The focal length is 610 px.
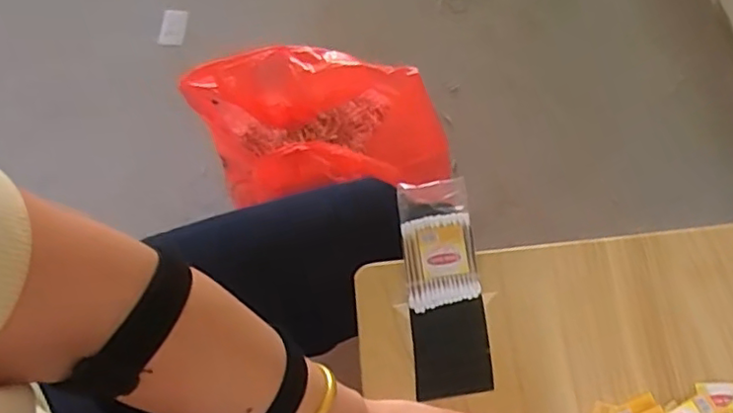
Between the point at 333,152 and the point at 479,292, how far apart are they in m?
0.285

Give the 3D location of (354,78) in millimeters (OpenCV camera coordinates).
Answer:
(-14, -181, 882)

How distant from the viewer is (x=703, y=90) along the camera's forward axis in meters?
1.184

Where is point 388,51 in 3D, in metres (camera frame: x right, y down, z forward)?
(0.046, -0.298, 1.193)

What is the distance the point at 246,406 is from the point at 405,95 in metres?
0.618

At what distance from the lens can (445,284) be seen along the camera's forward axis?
502 mm

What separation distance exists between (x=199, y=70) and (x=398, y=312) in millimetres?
566

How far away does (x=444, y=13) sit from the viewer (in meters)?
1.197

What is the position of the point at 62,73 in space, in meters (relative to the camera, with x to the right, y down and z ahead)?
(-0.540, -0.237, 1.180)

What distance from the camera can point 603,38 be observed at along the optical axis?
1.289 m

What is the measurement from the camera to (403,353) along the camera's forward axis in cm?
50.4

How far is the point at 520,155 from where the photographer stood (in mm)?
1346

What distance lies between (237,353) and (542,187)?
1132 millimetres

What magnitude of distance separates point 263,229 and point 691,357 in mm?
396

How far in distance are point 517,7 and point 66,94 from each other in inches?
34.52

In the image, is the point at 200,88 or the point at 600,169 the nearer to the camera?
the point at 200,88

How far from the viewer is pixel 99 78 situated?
119.6cm

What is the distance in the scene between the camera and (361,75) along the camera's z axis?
0.879m

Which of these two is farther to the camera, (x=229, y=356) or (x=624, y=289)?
(x=624, y=289)

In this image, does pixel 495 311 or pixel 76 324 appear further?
pixel 495 311

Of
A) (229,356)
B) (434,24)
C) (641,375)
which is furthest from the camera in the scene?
(434,24)

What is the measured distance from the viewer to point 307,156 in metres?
0.714

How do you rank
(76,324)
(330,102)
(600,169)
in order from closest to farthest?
(76,324) → (330,102) → (600,169)
